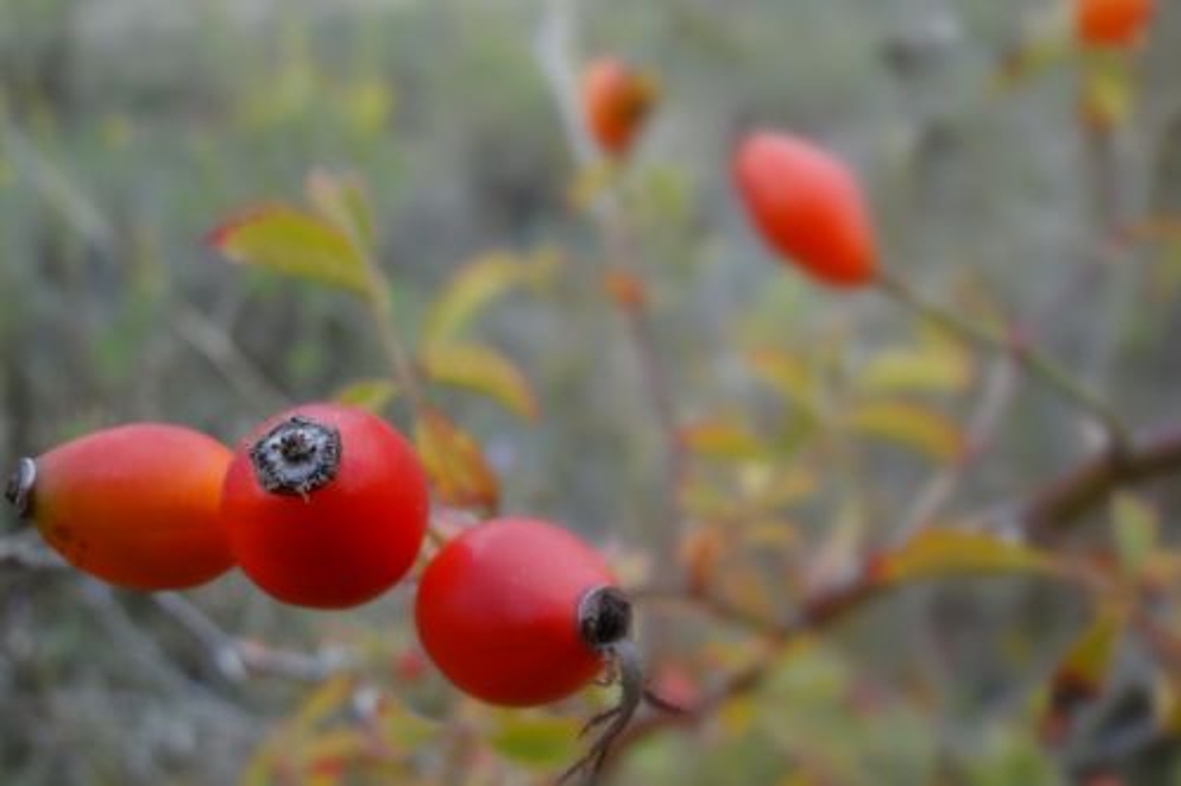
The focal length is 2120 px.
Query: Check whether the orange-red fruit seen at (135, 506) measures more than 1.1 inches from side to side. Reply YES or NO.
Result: NO
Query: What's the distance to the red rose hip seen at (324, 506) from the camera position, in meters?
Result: 0.134 meters
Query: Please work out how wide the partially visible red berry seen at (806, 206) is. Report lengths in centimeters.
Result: 1.2 centimeters
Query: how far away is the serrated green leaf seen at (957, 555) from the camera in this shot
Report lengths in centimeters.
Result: 21.0 centimeters
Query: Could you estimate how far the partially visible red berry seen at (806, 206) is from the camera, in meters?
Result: 0.228 meters
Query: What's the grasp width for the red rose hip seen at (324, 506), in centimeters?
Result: 1.3 centimeters
